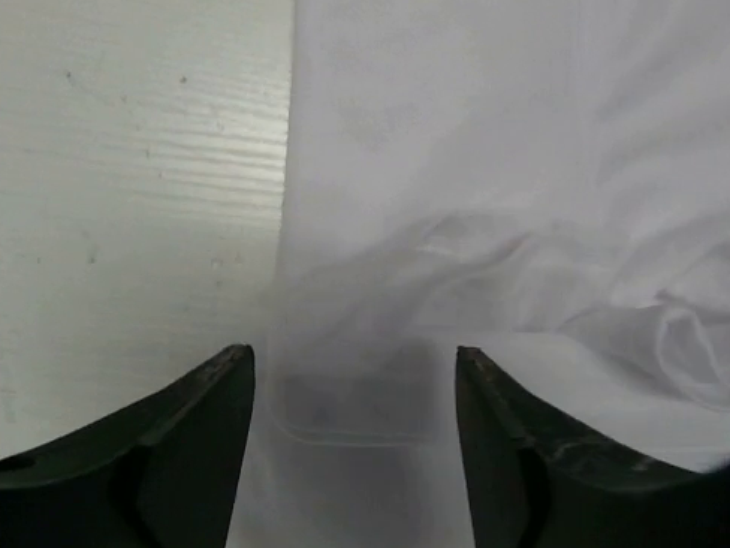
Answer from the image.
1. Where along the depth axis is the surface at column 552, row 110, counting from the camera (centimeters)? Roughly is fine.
20 cm
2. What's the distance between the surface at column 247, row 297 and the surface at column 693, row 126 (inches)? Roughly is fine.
7 in
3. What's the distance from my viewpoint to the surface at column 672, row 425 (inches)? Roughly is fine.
8 in
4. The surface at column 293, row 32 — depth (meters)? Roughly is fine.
0.20 m
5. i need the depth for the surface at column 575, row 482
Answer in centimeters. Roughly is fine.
6 cm
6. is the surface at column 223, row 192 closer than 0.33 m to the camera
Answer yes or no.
yes
